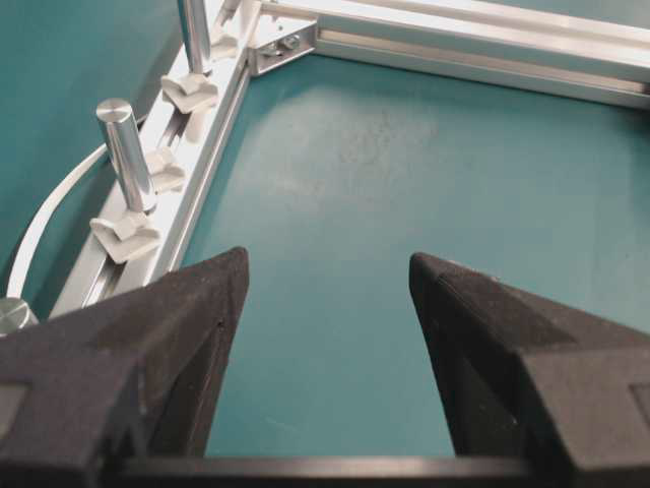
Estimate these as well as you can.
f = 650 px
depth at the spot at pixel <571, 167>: 0.324 meters
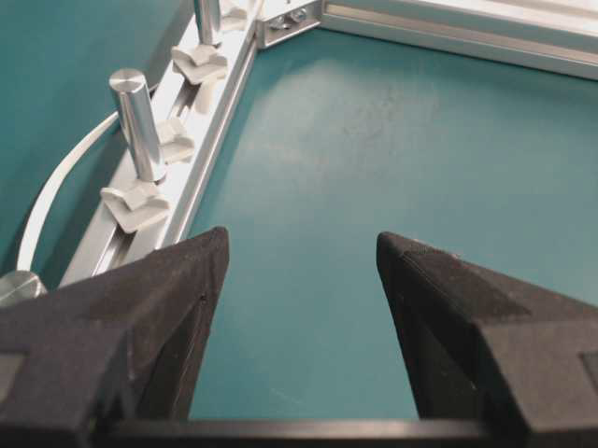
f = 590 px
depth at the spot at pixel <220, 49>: 0.284 meters
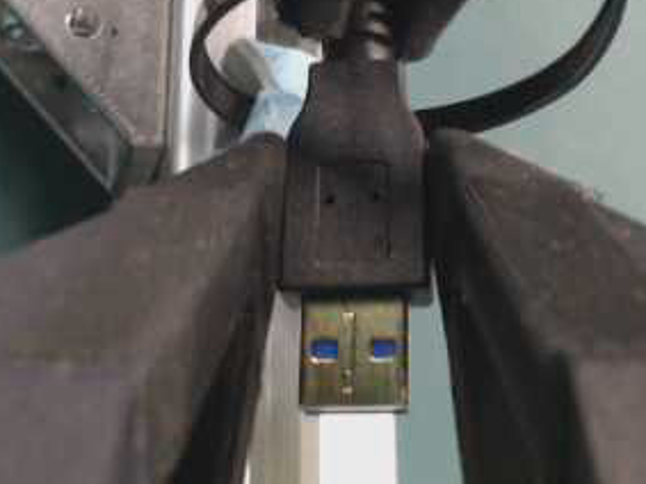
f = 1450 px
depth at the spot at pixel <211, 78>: 0.185 meters
